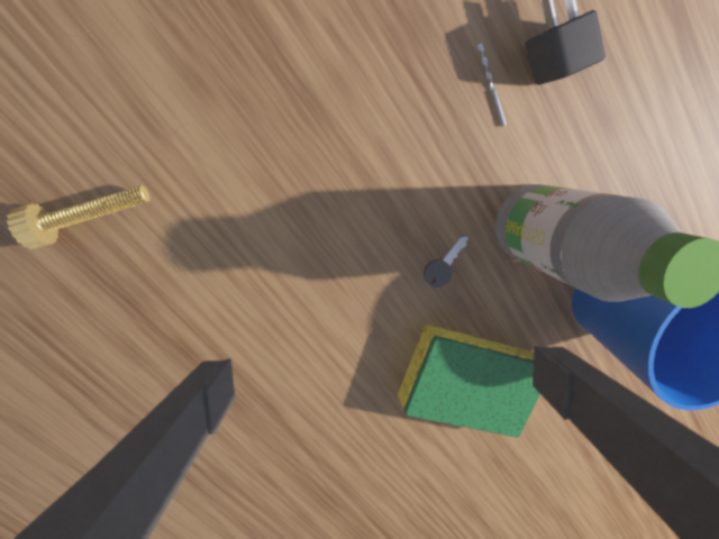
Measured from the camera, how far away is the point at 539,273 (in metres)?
0.29

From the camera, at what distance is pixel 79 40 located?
21.5 centimetres

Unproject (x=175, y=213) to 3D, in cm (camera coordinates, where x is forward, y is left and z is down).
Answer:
(24.7, 11.3, -3.4)

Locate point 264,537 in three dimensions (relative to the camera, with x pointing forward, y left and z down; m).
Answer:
(0.328, 0.078, 0.219)

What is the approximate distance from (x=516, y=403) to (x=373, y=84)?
0.24 metres

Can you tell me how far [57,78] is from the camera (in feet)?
0.72

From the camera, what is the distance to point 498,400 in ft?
0.96

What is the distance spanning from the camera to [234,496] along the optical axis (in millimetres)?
312

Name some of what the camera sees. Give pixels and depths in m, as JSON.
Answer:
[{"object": "cup", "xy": [676, 348], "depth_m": 0.277}, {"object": "bolt", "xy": [45, 225], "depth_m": 0.224}, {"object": "bottle", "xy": [608, 245], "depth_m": 0.186}, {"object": "plug", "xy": [565, 44], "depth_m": 0.220}, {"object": "sponge", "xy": [470, 383], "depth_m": 0.284}, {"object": "key", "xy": [443, 265], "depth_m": 0.279}]

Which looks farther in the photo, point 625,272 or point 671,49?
point 671,49

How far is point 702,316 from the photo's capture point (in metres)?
0.27

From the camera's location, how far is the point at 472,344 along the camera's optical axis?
28.4 cm

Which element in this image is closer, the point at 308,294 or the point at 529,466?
the point at 308,294

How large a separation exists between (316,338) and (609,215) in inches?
7.55

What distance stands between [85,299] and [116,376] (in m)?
0.06

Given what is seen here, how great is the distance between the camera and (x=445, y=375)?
279 millimetres

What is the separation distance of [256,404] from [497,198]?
0.739ft

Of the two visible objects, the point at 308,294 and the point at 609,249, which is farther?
the point at 308,294
